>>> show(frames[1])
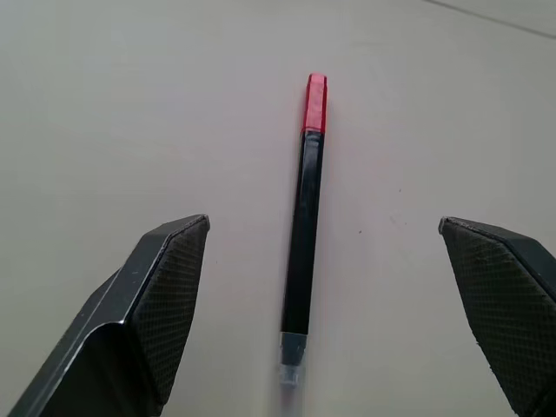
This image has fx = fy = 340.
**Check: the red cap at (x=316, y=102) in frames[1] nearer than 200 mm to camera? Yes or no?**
yes

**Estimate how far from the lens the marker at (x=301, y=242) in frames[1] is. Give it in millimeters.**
145 mm

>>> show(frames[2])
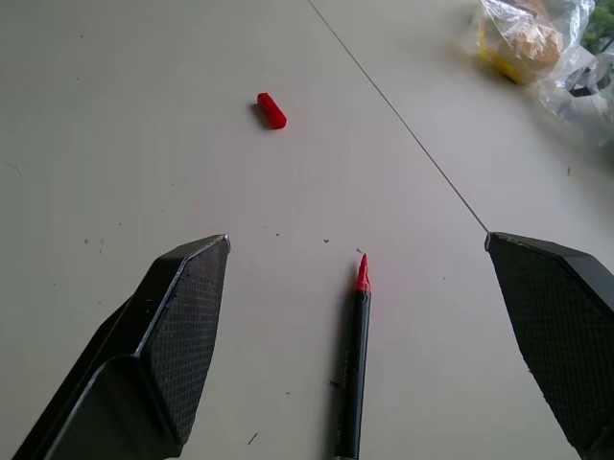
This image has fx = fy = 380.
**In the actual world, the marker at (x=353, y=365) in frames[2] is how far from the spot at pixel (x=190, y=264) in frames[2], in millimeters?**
147 mm

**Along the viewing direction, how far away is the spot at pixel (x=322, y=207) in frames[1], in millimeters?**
162 mm

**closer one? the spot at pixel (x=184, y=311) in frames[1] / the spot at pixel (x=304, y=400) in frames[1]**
the spot at pixel (x=184, y=311) in frames[1]

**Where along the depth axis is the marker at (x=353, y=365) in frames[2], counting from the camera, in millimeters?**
199 mm

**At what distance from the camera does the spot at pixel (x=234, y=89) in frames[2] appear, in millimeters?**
329 mm

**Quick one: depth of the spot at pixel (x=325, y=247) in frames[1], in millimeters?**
155 mm

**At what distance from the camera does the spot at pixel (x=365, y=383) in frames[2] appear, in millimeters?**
198 mm

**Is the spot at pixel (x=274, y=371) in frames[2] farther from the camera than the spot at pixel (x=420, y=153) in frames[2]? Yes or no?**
no

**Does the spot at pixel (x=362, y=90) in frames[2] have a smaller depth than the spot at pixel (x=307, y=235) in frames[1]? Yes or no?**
no

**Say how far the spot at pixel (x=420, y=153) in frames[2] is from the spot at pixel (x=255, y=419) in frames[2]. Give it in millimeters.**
260 mm

